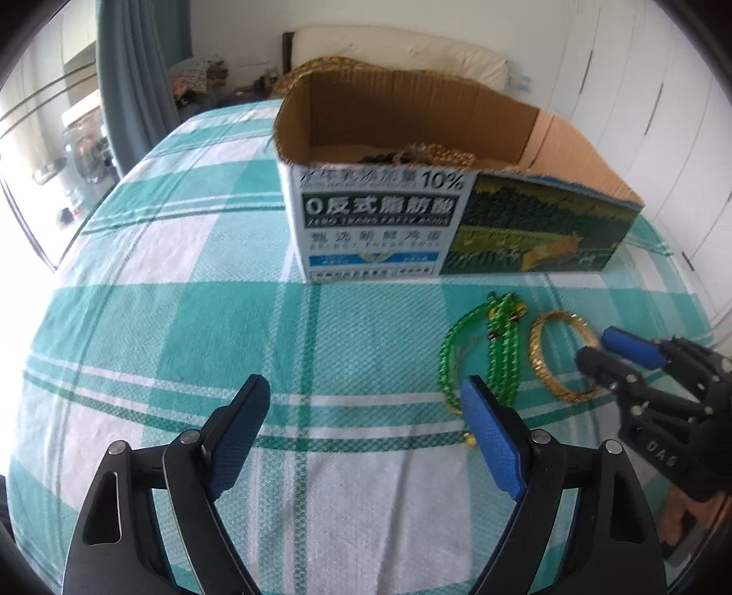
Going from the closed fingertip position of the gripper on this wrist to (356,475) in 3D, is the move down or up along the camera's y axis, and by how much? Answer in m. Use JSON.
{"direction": "down", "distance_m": 0.043}

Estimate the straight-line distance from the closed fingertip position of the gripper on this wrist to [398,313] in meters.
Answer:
0.049

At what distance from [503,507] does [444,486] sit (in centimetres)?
3.6

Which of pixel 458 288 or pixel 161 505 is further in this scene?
pixel 458 288

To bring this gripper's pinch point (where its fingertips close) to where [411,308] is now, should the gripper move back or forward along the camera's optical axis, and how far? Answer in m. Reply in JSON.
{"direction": "forward", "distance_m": 0.037}

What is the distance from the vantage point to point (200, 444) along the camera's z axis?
2.62 inches

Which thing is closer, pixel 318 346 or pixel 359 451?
pixel 359 451

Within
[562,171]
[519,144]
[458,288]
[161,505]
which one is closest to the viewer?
[161,505]

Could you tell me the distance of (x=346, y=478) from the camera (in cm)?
11.0

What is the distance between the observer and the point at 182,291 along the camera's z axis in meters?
0.163

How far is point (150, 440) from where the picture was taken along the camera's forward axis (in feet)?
0.347

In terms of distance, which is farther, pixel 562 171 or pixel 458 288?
pixel 562 171

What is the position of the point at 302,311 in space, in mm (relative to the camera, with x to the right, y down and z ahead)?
(-35, 5, 161)

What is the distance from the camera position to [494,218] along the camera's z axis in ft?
0.466

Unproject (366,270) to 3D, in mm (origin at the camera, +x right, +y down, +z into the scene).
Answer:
(2, -19, 169)

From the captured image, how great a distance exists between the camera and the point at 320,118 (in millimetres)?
251

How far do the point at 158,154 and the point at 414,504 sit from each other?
51.0 centimetres

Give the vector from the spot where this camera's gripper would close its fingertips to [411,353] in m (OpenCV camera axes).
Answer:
(0.026, -0.008, 0.019)

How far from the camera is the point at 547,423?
12.6 centimetres

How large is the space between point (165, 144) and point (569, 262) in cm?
57.0

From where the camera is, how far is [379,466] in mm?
114

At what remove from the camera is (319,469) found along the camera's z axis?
11.2 cm

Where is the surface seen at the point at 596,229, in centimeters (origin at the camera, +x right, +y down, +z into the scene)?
(17.4, -5.5, 15.2)

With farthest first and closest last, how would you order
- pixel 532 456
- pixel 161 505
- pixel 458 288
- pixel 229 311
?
pixel 458 288, pixel 229 311, pixel 161 505, pixel 532 456

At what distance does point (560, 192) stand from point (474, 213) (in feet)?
0.190

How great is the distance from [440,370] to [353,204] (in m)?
0.096

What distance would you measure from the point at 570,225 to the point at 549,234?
0.019 m
